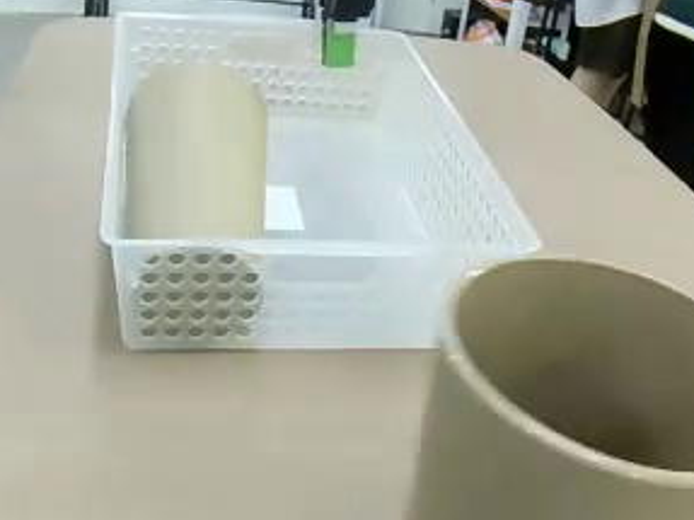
(1) What's the z-distance of the upright cup located at (581, 506) from the camera? I need it in millimeters. No need to be exact.
Solution: The estimated depth of the upright cup located at (581, 506) from the camera is 168 mm.
(2) distance point (339, 163) and the upright cup located at (581, 506)
I need it in millimeters. No need to be exact.
Solution: The distance separating point (339, 163) and the upright cup located at (581, 506) is roughly 503 mm.
(3) Of the two, point (20, 359) and point (683, 126), which is closest to the camera?
Solution: In the depth comparison of point (20, 359) and point (683, 126), the closer one is point (20, 359).
(4) For point (221, 56) and the basket located at (291, 293), how much farther from the camera is the first? I need it in millimeters. No need to be exact.
Solution: The distance from the camera to point (221, 56) exceeds that to the basket located at (291, 293) by 210 mm.
